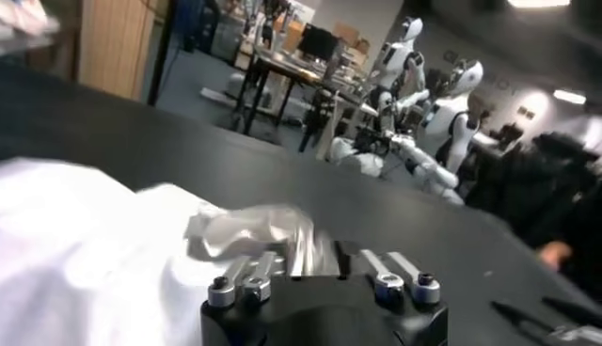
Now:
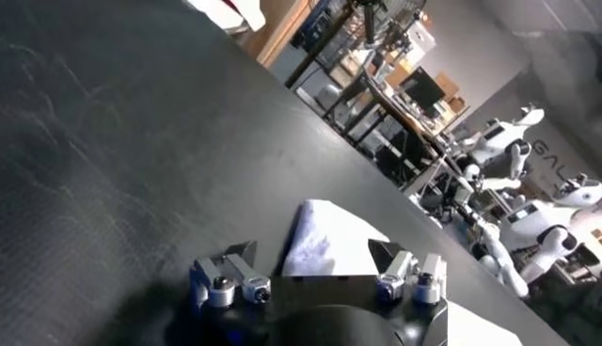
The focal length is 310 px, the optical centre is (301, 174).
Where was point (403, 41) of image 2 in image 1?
[283, 6]
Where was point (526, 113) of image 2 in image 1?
[407, 27]
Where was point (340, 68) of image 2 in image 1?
[242, 54]
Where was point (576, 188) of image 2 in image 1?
[461, 74]
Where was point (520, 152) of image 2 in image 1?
[416, 64]
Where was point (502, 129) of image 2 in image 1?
[394, 49]
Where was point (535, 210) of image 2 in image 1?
[438, 108]
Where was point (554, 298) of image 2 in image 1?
[490, 178]
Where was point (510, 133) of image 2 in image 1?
[401, 50]
